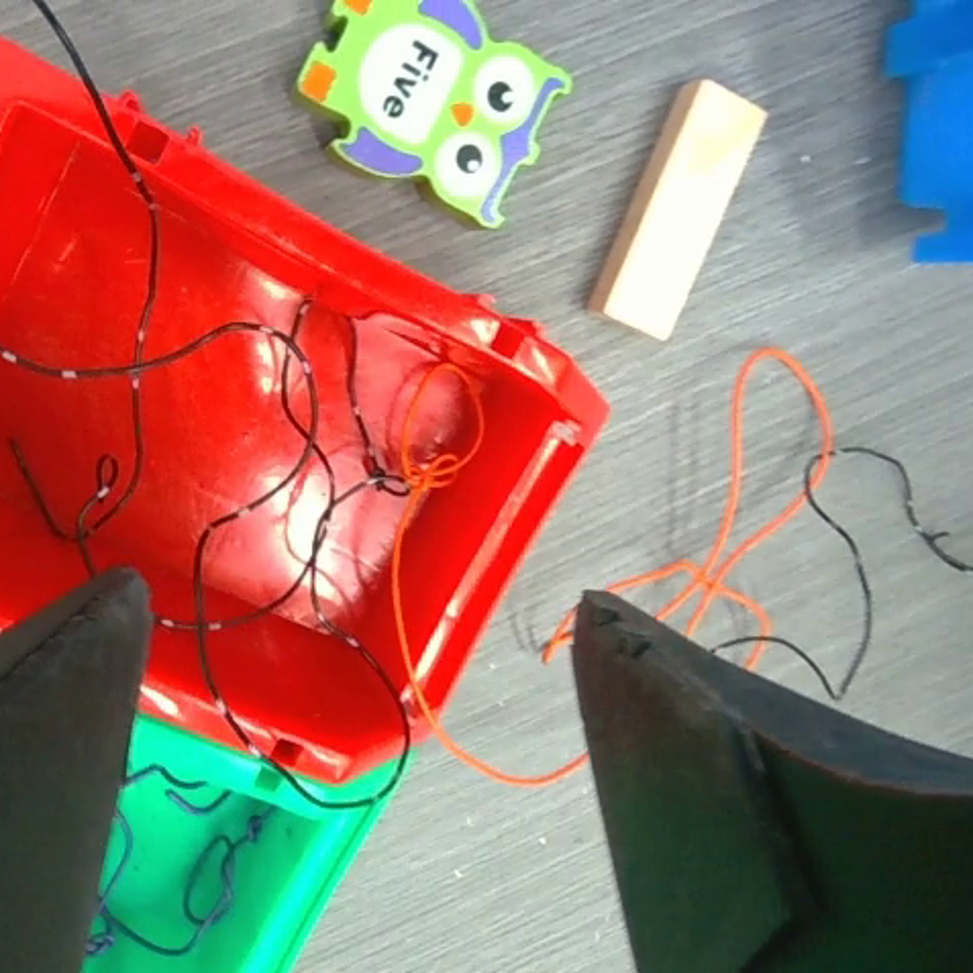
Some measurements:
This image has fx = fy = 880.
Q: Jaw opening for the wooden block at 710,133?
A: 2.8cm
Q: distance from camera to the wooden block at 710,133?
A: 26.5cm
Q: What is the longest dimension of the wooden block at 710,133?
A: 7.4cm
